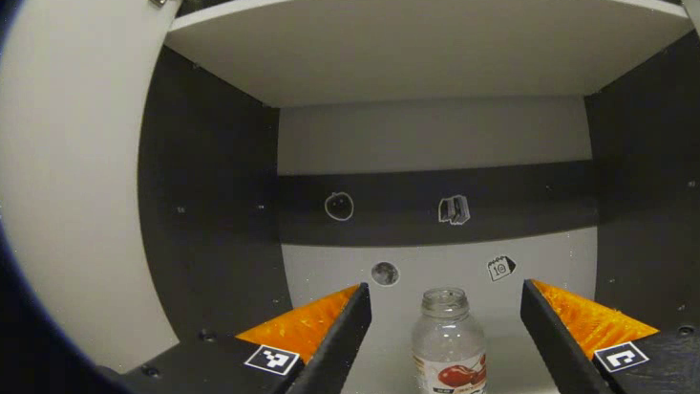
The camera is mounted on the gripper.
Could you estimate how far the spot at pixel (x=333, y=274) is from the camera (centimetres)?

44.7

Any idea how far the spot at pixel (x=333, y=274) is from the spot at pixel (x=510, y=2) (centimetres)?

43.1

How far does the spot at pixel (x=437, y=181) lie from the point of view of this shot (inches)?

15.8

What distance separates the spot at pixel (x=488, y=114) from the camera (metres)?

0.380

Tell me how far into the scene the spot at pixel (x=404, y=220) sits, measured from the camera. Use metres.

0.416

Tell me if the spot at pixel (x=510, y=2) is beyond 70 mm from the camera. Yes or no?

yes

